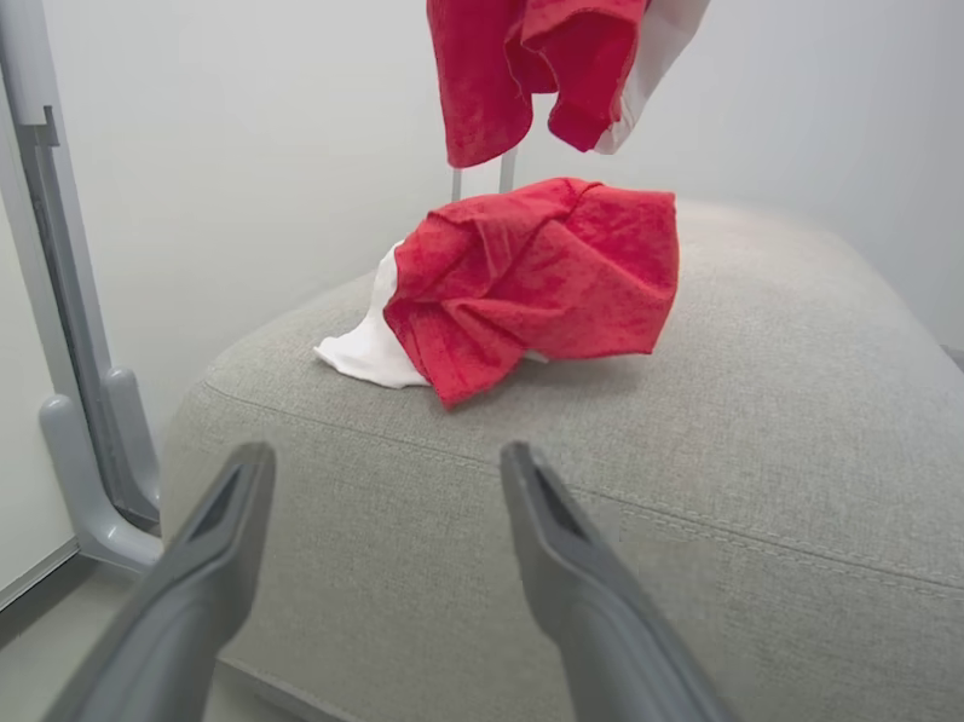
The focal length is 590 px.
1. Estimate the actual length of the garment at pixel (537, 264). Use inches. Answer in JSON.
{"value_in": 6.8}
